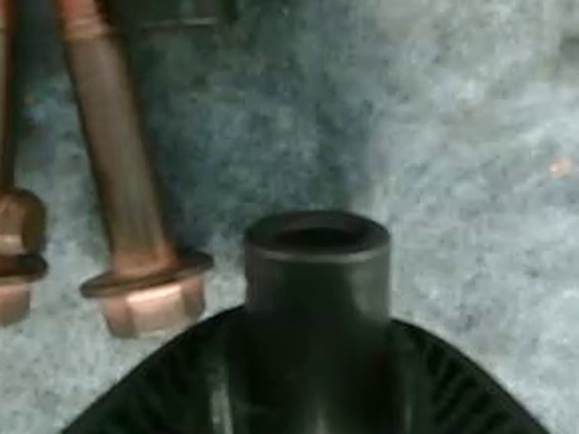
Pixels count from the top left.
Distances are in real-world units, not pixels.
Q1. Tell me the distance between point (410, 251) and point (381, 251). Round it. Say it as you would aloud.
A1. Three centimetres

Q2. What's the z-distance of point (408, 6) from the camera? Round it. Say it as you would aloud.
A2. Fourteen centimetres

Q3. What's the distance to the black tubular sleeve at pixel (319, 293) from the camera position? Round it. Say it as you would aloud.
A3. Eleven centimetres

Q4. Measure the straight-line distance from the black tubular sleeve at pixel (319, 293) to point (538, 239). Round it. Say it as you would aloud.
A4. Five centimetres

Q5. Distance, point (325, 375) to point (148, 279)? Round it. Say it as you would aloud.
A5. Four centimetres

